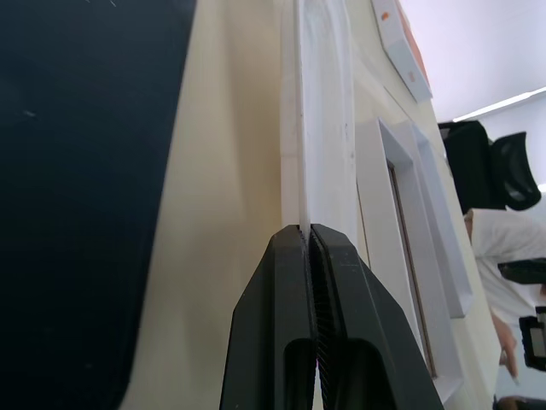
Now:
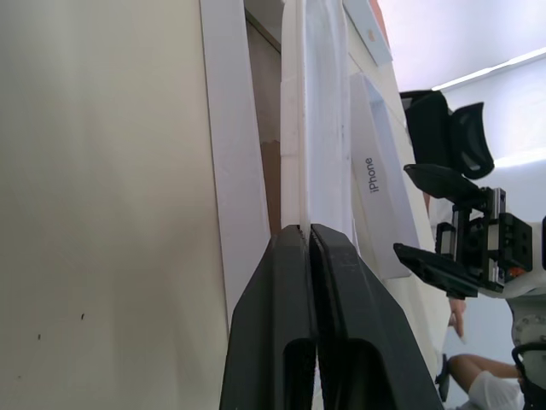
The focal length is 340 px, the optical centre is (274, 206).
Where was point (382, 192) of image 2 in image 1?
[432, 233]
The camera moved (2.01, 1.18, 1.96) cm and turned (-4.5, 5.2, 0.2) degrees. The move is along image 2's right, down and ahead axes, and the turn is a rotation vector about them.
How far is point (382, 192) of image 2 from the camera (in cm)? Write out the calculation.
Match in image 1: (432, 233)
Lens distortion: small
Without the rotation = (432, 233) rotated by (4.5, -5.2, -0.2) degrees = (396, 205)
Disparity in x = 396 - 382 = 14 px
Pixels from centre = 396 - 274 = 122 px
Depth = (focal length · move right - pixels from centre · move ahead) / disparity = (340 · 2.01 - 122 · 1.96) / 14 = (683.4 - 239.12) / 14 = 444.28 / 14 = 31.7 cm
